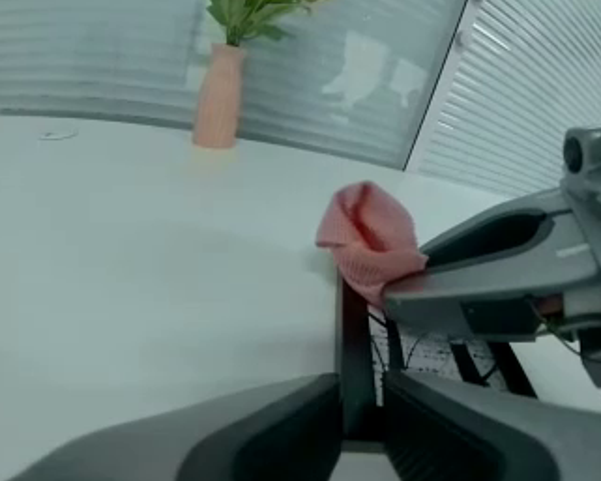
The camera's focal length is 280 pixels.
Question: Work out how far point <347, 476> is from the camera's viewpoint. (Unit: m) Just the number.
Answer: 0.090

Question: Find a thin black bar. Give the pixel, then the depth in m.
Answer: <352, 337>, 0.135 m

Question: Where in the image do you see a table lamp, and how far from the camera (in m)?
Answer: not in this picture

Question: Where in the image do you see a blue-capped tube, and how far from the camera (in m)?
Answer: not in frame

